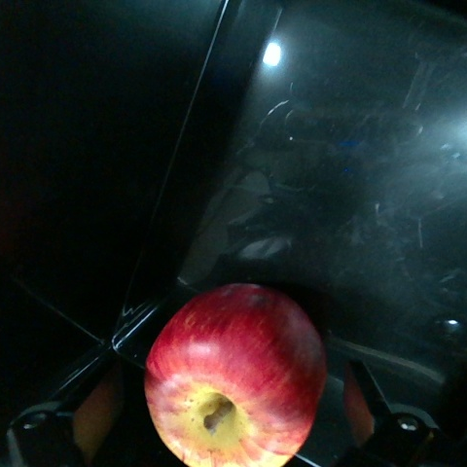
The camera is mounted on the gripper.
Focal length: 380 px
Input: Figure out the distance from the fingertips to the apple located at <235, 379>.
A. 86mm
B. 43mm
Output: B
